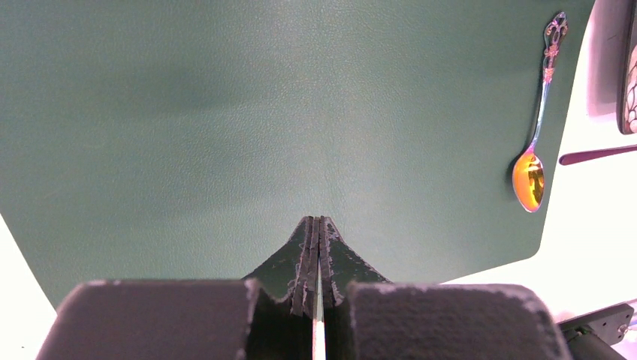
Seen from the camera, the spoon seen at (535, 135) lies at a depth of 28.4 cm.
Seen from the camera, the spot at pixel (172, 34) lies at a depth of 19.5 cm.
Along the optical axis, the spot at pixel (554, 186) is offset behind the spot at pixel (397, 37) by 9.4 cm.
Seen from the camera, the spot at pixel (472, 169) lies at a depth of 28.6 cm.
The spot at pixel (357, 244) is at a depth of 28.9 cm.
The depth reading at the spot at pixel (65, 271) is 23.5 cm.
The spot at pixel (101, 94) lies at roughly 19.9 cm from the camera.
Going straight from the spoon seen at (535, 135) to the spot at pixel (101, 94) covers 33.4 cm.
